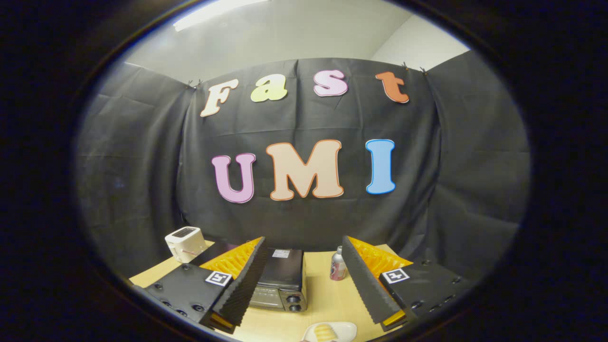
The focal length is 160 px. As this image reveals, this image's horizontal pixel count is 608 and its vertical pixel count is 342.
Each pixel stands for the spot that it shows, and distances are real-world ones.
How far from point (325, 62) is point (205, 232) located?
1.515 m

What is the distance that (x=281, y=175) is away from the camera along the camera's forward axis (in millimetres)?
737

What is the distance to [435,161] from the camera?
0.671m

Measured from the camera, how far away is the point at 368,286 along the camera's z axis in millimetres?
65

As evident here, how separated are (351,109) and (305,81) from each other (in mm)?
326

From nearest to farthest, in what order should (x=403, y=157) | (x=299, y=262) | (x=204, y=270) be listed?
(x=204, y=270) → (x=299, y=262) → (x=403, y=157)

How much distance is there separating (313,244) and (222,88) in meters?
1.285

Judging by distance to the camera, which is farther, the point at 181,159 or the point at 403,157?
the point at 181,159

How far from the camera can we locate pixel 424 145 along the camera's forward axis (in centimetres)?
66.4

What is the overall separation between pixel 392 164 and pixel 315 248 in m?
0.649

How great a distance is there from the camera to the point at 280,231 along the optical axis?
30.42 inches

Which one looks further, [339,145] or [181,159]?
[181,159]

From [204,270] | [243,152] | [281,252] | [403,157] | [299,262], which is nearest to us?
[204,270]

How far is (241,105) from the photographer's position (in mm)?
769

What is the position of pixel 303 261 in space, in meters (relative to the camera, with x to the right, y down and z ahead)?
(-0.015, 0.293, 0.412)

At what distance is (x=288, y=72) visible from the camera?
73.3 cm

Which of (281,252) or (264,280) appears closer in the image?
(264,280)

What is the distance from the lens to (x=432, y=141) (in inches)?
26.28

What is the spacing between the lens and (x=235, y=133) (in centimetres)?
77.4

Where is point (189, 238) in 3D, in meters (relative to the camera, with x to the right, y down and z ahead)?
(-0.578, 0.343, 0.533)

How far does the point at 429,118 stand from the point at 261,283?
1.144 metres

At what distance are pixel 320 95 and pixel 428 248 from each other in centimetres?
122.6

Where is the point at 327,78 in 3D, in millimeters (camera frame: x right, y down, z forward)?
(111, -648, 709)
